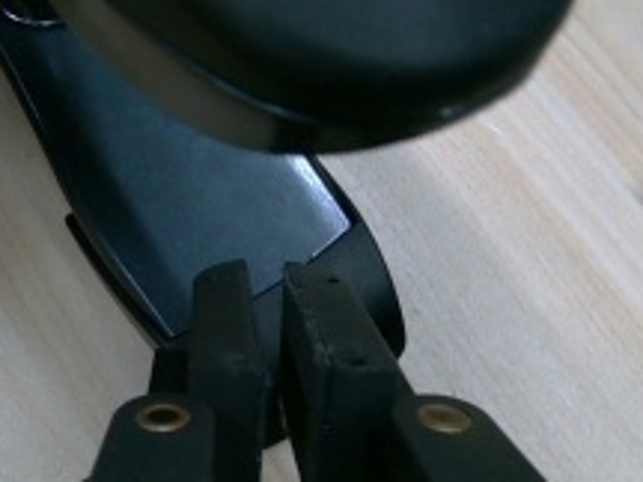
Looking from the camera, how much further away is the spot at pixel (403, 257) than the spot at pixel (480, 468) (m)?
roughly 0.088 m

Looking from the camera, how much further away is the spot at pixel (433, 147) than the spot at pixel (358, 239) (m)?
roughly 0.030 m

Give me the range from the camera to the spot at pixel (58, 269). Use m.
roughly 0.132 m

Guess how far the spot at pixel (99, 301) is from the lens. Use m.
roughly 0.131 m

what's the real distance the spot at pixel (567, 397) to the spot at pixel (403, 257)
Use m.
roughly 0.043 m

